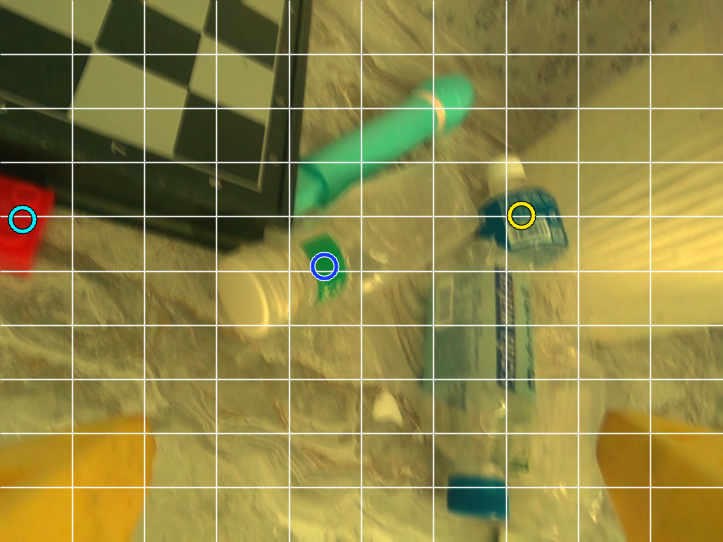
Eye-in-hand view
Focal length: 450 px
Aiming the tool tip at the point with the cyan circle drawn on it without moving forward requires 133 millimeters to the left and 18 millimeters up.
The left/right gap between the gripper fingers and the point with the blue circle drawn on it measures 23 millimeters to the left.
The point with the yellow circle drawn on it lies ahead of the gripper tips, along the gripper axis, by 249 millimeters.
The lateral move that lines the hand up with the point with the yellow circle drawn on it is 111 millimeters to the right.
